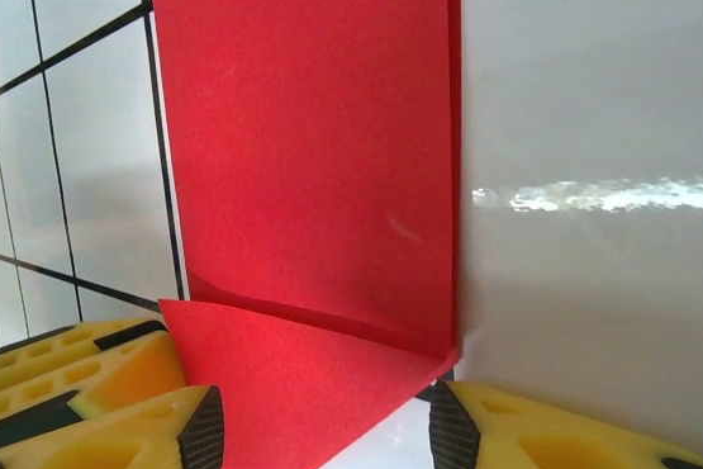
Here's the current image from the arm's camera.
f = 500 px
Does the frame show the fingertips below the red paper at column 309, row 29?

Yes.

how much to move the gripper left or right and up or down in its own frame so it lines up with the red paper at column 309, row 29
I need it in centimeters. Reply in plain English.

In gripper coordinates, pointing the fingers straight at the red paper at column 309, row 29 calls for a shift of 0.4 centimeters to the left and 6.2 centimeters up.

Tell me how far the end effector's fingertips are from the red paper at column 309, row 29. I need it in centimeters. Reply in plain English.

Measured at the fingertips, my distance to the red paper at column 309, row 29 is 7.8 centimeters.

